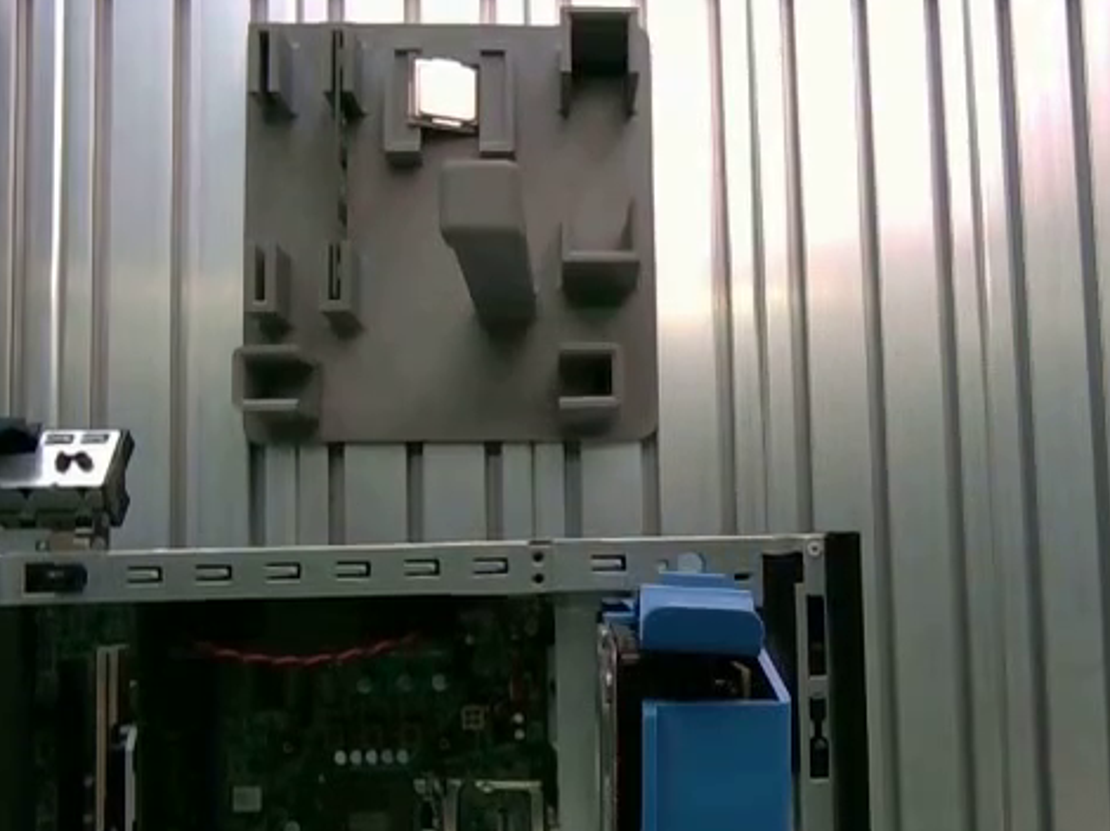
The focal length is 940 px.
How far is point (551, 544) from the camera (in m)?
0.300
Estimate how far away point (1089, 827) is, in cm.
47.4
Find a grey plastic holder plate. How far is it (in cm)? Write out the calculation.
Position in the image: (388, 336)
Edge pixels: (442, 28), (446, 441)
Span in pixels = sqrt((446 - 442)**2 + (441 - 28)**2) = 413 px
Real span ~ 21.3 cm
Distance from the camera = focal length * real span / span in pixels = 940 * 21.3 / 413 = 48.5 cm
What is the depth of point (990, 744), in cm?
47.4
